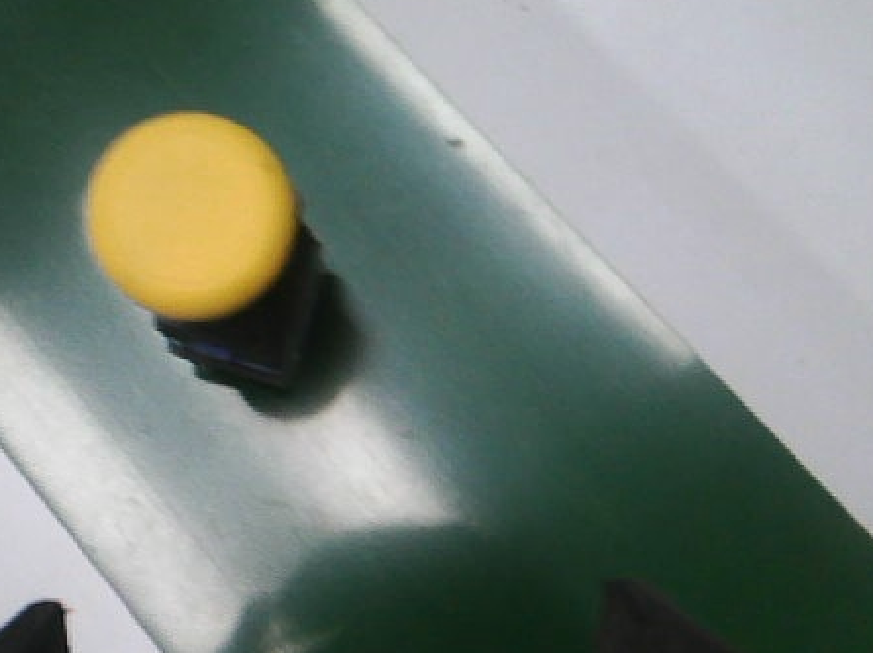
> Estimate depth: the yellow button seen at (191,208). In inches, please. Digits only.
6.8
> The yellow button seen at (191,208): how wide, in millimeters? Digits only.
38
